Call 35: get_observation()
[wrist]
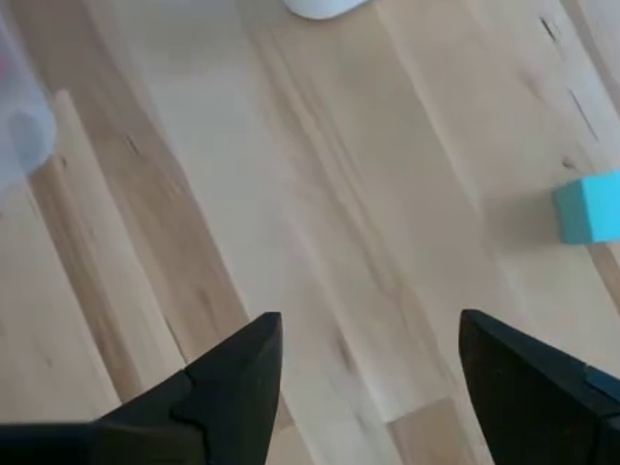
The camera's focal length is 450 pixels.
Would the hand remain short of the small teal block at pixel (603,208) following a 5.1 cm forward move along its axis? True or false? True
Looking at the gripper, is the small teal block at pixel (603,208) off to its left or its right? right
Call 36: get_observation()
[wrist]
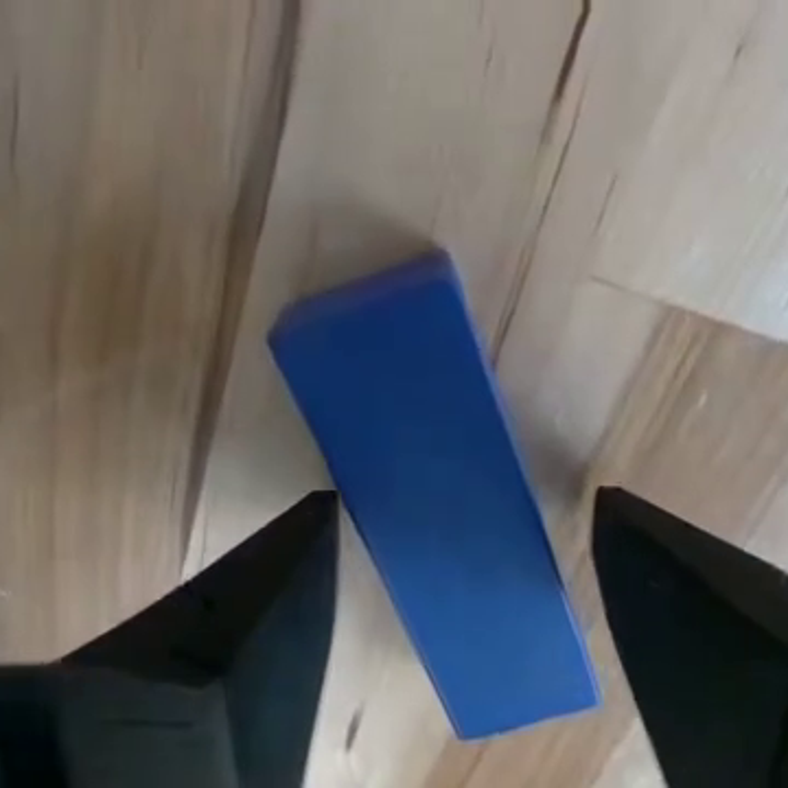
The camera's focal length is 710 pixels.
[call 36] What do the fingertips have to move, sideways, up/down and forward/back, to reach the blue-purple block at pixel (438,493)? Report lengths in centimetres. 0.6 left, 0.8 up, 0.6 back
